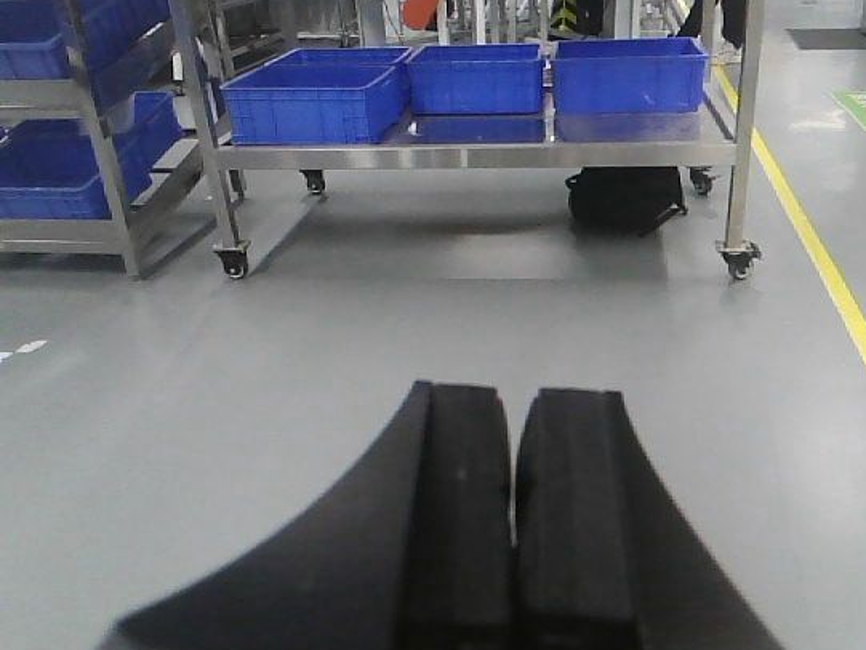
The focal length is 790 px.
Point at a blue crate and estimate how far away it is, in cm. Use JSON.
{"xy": [642, 74], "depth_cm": 235.4}
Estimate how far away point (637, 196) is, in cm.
245.0
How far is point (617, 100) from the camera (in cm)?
239.0
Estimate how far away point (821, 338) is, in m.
1.894
